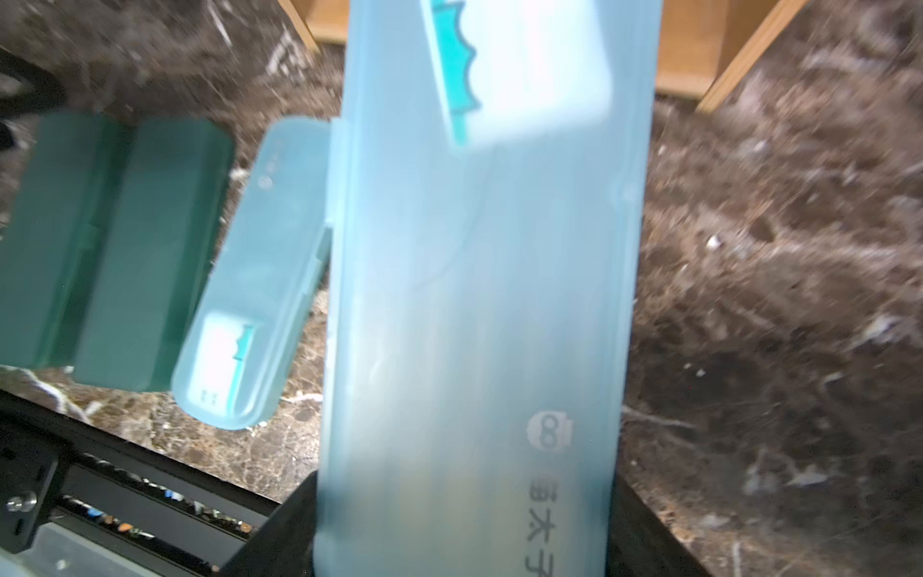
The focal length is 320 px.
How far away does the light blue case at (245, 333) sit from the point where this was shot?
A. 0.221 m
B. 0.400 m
A. 0.221 m
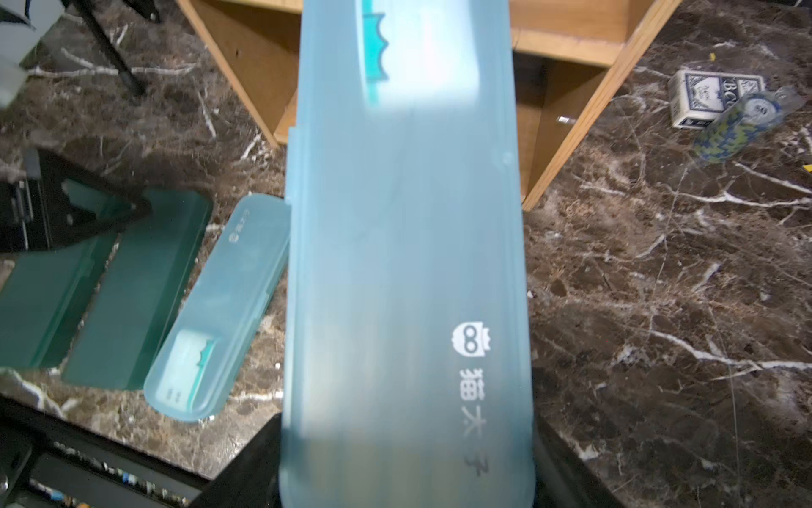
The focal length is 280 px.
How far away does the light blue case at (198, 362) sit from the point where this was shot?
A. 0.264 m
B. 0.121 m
A. 0.264 m
